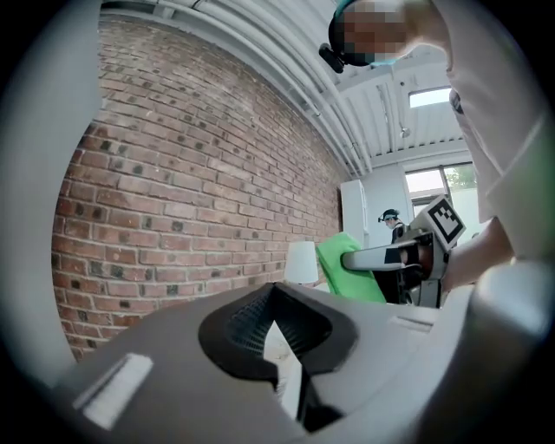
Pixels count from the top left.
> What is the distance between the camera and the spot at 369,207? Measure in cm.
Depth: 245 centimetres.
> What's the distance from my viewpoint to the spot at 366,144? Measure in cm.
It's about 211 centimetres away.
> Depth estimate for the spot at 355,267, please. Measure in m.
Its depth is about 0.15 metres.
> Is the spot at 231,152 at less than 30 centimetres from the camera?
nope
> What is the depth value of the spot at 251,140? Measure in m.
The camera is 0.70 metres from the spot at 251,140.
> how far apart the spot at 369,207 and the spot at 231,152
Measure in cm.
Estimated: 290 centimetres.
